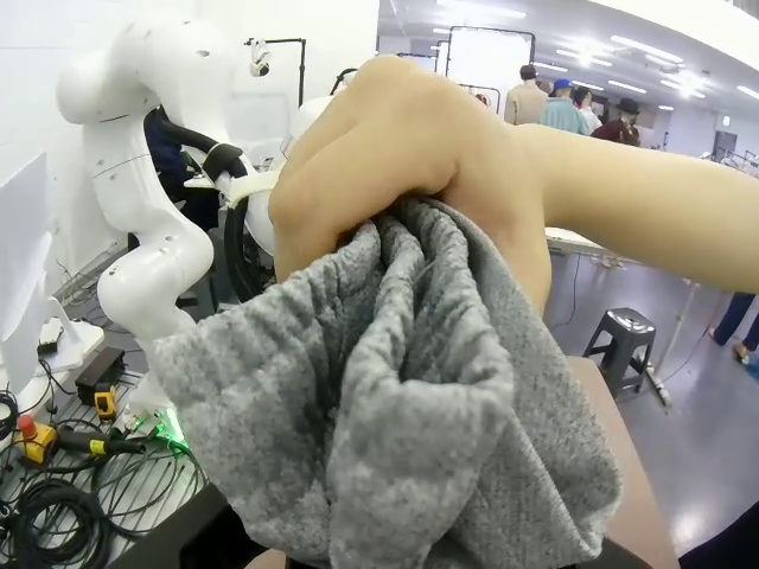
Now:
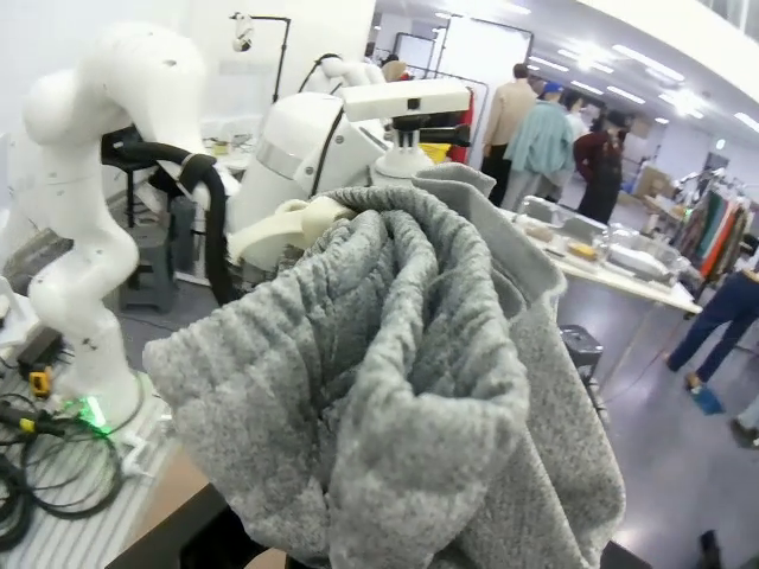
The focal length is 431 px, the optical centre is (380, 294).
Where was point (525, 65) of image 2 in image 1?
[531, 67]
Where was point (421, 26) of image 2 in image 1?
[420, 44]
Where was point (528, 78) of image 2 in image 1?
[535, 79]
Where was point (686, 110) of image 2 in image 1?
[688, 92]
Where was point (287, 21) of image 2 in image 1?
[302, 42]
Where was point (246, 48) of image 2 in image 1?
[264, 71]
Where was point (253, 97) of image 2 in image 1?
[277, 121]
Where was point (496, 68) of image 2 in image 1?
[503, 72]
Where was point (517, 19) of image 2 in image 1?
[514, 24]
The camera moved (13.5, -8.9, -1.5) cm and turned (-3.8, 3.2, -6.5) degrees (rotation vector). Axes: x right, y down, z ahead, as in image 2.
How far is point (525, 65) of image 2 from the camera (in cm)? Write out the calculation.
Match in image 1: (531, 67)
Lens distortion: too large to triangulate
Estimated depth ≈ 356.7 cm
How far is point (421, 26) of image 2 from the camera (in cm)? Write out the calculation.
Match in image 1: (420, 44)
Lens distortion: too large to triangulate
Estimated depth ≈ 626.4 cm
